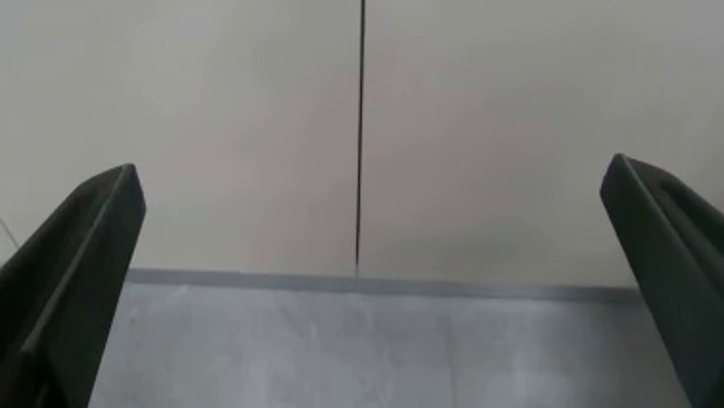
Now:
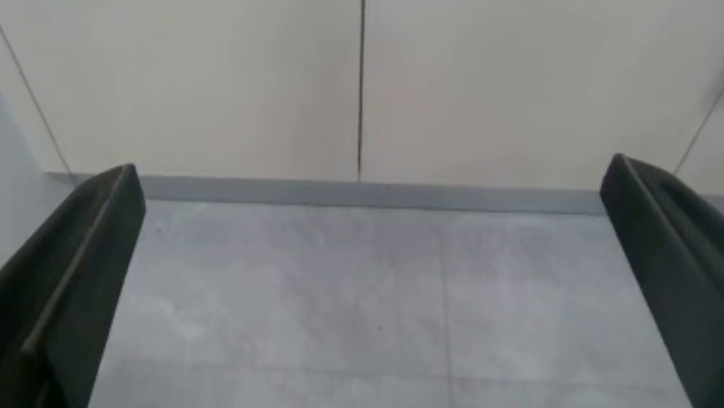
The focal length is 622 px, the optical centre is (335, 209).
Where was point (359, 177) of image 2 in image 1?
[356, 271]
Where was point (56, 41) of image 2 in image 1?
[1, 135]
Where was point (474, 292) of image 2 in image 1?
[488, 400]
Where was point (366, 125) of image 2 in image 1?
[366, 224]
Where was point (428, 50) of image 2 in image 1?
[439, 150]
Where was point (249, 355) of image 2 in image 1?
out of view
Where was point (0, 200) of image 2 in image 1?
out of view
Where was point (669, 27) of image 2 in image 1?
out of view
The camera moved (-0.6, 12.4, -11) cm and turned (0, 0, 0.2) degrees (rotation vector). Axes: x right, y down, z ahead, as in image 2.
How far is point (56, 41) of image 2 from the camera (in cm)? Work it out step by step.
Same point in image 1: (1, 135)
Lens distortion: small
Corrected for the turn = (1, 135) rotated by (0, 0, -0.2) degrees = (1, 136)
Disparity in y = 136 - 41 = 95 px
Pixels from centre = 136 - 209 = -73 px
Depth = (focal length · move down - pixels from centre · move ahead) / disparity = (622 · 12.4 - (-73) · (-11)) / 95 = (7712.8 - 803) / 95 = 6909.8 / 95 = 72.7 cm
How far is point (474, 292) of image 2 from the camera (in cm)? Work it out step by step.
Same point in image 1: (488, 400)
Lens distortion: small
Corrected for the turn = (488, 400) rotated by (0, 0, -0.2) degrees = (489, 399)
Disparity in y = 399 - 292 = 107 px
Pixels from centre = 399 - 209 = 190 px
Depth = (focal length · move down - pixels from centre · move ahead) / disparity = (622 · 12.4 - 190 · (-11)) / 107 = (7712.8 - (-2090)) / 107 = 9802.8 / 107 = 91.6 cm
